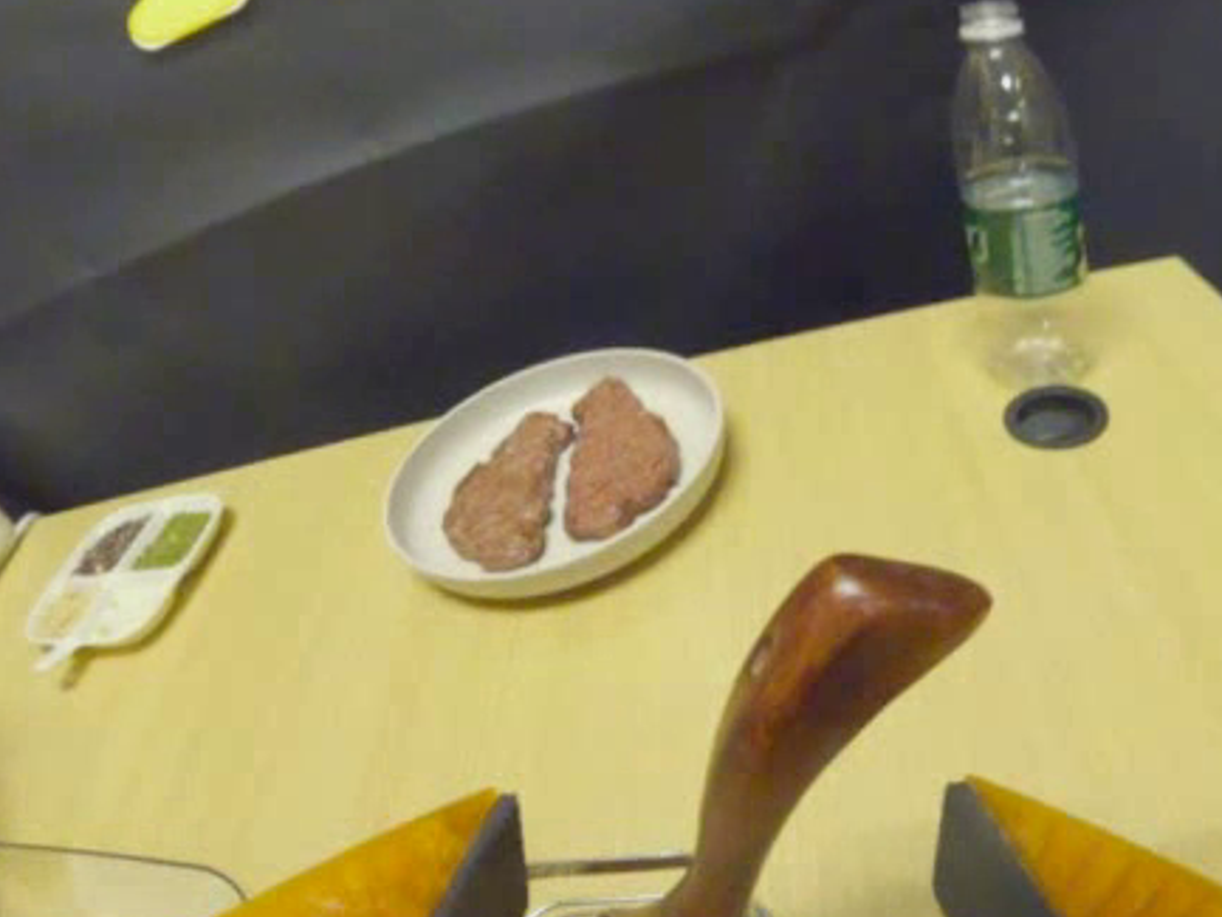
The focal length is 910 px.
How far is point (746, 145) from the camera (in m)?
0.595
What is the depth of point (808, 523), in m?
0.412
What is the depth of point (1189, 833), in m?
0.230
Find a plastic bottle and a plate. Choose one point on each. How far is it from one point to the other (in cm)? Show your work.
Plastic bottle: at (1011, 119), depth ≈ 36.8 cm
Plate: at (548, 387), depth ≈ 55.6 cm
Gap in the image plane ≈ 26.6 cm
Depth gap = 55.6 − 36.8 = 18.8 cm
Distance = √(gap in the image plane² + depth gap²) = √(26.6² + 18.8²) = 32.6 cm
